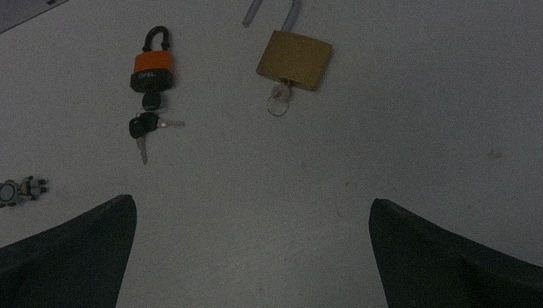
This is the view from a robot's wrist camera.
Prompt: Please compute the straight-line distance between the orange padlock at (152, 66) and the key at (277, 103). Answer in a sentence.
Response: Taking depth into account, the orange padlock at (152, 66) and the key at (277, 103) are 14.6 centimeters apart.

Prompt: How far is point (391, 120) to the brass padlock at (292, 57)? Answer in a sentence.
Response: From point (391, 120) to the brass padlock at (292, 57) it is 11.6 centimeters.

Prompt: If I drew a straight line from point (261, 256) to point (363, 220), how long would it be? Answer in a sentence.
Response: The actual distance between point (261, 256) and point (363, 220) is close to 10.1 centimeters.

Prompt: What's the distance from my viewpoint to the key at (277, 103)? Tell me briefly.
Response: The key at (277, 103) is at a depth of 40.7 centimeters.

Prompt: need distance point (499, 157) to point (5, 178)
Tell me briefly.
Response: The Euclidean distance from point (499, 157) to point (5, 178) measures 54.1 centimeters.

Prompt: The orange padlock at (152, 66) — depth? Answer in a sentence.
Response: Looking through the camera, the orange padlock at (152, 66) is about 42.5 centimeters away.

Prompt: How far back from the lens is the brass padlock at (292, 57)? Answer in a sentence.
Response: The brass padlock at (292, 57) is at a depth of 39.7 centimeters.

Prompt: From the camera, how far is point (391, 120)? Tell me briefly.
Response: Along the camera's viewing axis, point (391, 120) is 37.6 centimeters out.

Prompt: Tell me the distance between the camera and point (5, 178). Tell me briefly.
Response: The camera depth at point (5, 178) is 46.0 centimeters.

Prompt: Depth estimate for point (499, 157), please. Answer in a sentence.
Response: Relative to the camera, point (499, 157) sits at a depth of 34.6 centimeters.

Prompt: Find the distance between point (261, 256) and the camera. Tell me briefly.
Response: Point (261, 256) appears at a camera distance of 36.9 centimeters.

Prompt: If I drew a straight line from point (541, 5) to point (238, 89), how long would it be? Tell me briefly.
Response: The distance of point (541, 5) from point (238, 89) is about 30.5 centimeters.

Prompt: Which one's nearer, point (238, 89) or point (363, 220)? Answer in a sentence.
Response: Checking point (238, 89) against point (363, 220), the one with less depth is point (363, 220).

